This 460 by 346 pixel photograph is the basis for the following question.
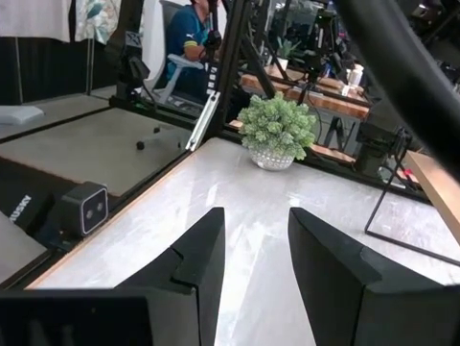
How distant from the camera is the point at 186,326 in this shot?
4.8cm

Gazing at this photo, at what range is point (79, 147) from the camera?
8.390ft

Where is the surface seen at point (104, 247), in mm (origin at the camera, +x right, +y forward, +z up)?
(-139, 347, -83)

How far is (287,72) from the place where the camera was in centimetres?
197.1

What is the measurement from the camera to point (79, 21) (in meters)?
3.155

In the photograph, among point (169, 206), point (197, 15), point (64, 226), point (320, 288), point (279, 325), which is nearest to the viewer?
point (320, 288)

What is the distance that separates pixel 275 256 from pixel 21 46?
3407 mm

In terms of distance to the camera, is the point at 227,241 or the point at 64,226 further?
the point at 227,241

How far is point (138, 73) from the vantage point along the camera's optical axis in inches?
29.88

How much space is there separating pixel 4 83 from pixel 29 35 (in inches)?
20.24

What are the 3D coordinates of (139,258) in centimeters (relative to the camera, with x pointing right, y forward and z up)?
(-10.0, 34.4, -9.5)

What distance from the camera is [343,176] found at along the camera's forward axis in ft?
2.255

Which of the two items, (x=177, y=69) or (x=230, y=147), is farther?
(x=177, y=69)

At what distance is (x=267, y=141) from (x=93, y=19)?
3.426 m

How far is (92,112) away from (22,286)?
339.7 cm

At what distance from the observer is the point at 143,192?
0.464 m

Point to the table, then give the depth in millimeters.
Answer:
[246,230], 437 millimeters

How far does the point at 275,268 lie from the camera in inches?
14.94
